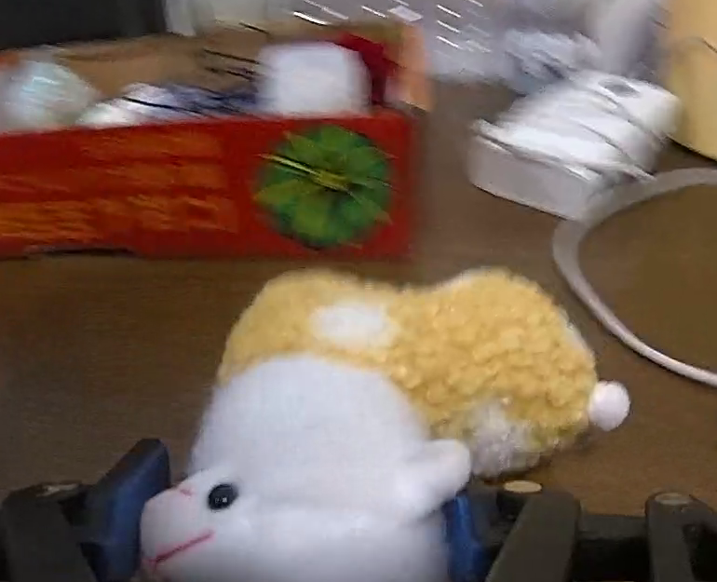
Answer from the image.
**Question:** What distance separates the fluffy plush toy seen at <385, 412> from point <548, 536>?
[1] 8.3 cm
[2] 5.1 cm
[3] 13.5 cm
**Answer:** [2] 5.1 cm

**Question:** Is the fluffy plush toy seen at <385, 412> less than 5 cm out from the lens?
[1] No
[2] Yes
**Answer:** [1] No

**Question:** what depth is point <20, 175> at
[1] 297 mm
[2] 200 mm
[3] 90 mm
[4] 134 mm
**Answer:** [1] 297 mm

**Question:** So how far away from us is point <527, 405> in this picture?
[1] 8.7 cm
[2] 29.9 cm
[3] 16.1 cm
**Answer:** [3] 16.1 cm

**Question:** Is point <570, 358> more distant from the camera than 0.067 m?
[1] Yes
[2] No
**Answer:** [1] Yes

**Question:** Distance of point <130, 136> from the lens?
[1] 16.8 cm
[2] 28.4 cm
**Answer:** [2] 28.4 cm

